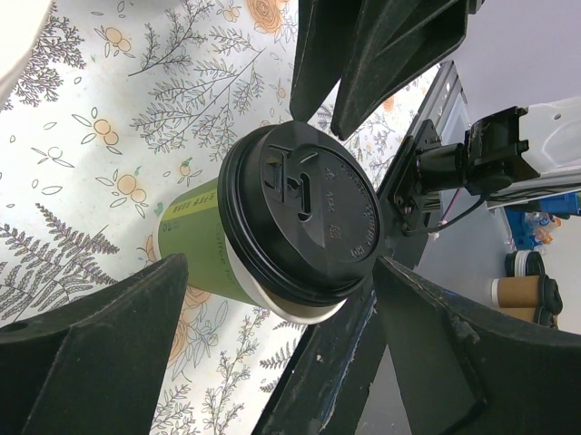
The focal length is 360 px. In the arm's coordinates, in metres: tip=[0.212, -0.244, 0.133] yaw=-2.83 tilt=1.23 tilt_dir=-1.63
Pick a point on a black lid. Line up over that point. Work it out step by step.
Black lid: at (300, 206)
Going straight down, the gripper lands at: (280, 263)
Error right in the picture: about 0.004 m
Error up in the picture: about 0.024 m
Picture right, in the arm's axes = (cos(yaw), sin(yaw)) = (cos(-2.83), sin(-2.83)) = (-0.952, -0.307)
Picture up, in the arm's axes = (-sin(yaw), cos(yaw)) = (0.307, -0.952)
Move = error right * picture right + error up * picture up = 0.004 * (-0.952, -0.307) + 0.024 * (0.307, -0.952) = (0.004, -0.024) m
Target = tip + move = (0.212, -0.244) + (0.004, -0.024) = (0.216, -0.268) m
Distance to move = sqrt(0.004^2 + (-0.024)^2) = 0.024 m
Already lined up (within 0.02 m)? 0.024 >= 0.02, so no
